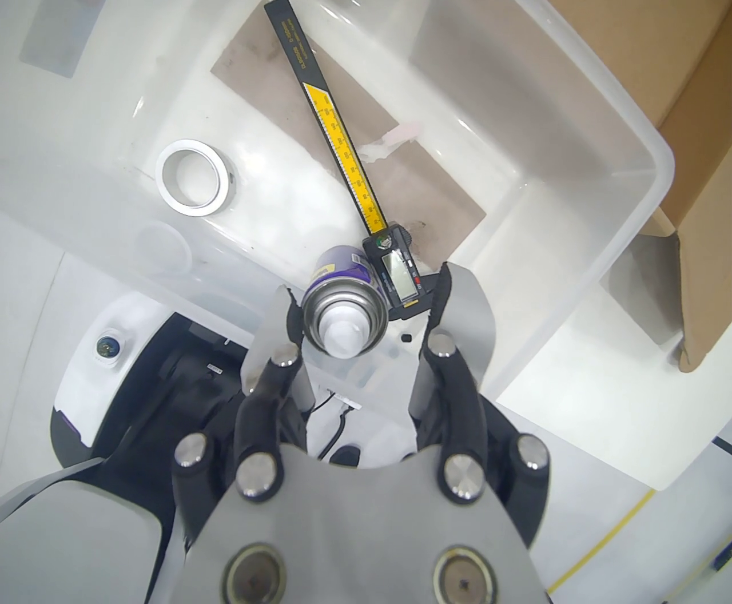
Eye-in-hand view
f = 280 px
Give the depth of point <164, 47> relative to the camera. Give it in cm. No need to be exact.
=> approximately 16 cm
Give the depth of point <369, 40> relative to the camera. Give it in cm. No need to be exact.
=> approximately 18 cm
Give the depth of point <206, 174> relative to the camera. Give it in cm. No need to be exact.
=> approximately 19 cm
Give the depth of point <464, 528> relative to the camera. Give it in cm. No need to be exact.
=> approximately 5 cm
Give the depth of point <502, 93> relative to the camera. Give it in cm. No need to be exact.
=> approximately 15 cm
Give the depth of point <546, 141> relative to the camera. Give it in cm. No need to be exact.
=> approximately 17 cm
